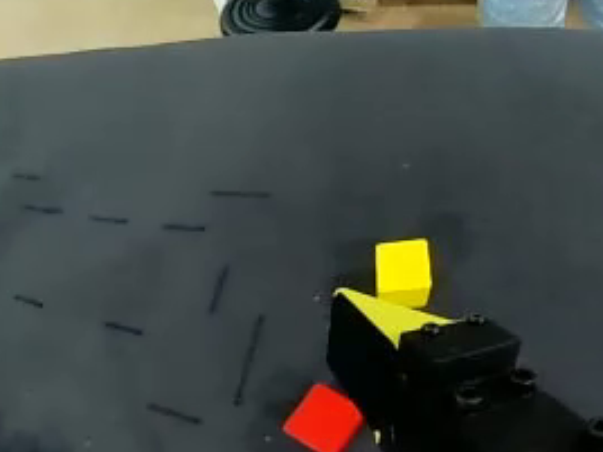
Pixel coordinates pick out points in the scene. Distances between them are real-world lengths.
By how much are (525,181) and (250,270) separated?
0.20 metres

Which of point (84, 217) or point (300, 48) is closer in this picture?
point (84, 217)

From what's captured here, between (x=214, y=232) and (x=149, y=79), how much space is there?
0.20m

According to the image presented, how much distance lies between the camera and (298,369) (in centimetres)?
27.4

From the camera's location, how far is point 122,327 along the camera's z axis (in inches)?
11.92

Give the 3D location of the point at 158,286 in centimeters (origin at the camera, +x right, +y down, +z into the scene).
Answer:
(-9.6, 4.4, 31.6)

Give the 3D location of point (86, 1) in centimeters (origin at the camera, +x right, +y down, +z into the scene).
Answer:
(-108.8, -116.3, 208.2)

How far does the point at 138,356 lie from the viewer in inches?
11.46

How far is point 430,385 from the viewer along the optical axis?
0.245 feet

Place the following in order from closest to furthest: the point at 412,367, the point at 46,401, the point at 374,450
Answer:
the point at 412,367
the point at 374,450
the point at 46,401

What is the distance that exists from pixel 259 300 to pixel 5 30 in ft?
8.86

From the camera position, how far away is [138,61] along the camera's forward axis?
45.1 cm

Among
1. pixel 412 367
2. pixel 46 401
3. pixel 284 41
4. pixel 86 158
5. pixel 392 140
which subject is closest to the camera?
pixel 412 367

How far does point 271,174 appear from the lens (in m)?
0.35

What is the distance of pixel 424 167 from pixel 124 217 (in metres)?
0.23

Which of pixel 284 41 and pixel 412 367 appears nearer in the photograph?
pixel 412 367

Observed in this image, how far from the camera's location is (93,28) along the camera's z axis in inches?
75.27

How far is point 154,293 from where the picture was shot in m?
0.31

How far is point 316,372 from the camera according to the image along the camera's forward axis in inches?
10.70

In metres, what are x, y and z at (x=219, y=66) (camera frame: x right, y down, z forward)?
(-0.075, -0.150, 0.423)

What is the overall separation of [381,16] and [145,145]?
4.460ft

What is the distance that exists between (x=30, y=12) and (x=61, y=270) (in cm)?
259.3
